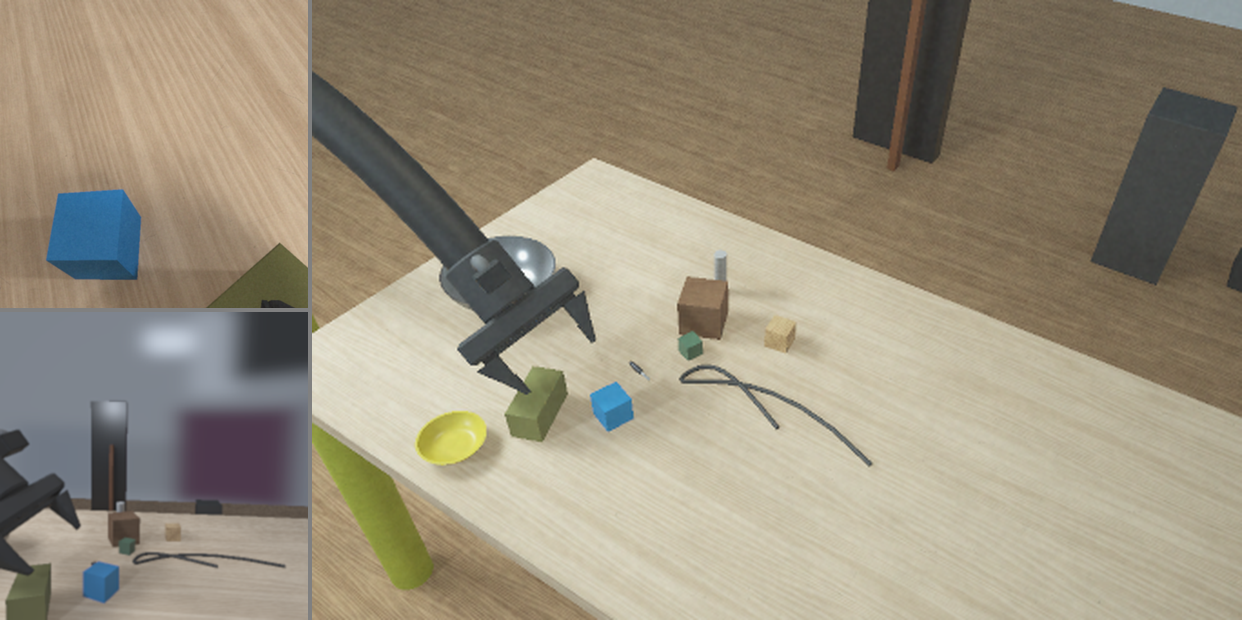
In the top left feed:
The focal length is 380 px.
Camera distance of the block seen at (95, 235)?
7.3 in
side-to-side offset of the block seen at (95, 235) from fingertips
left by 0.6 in
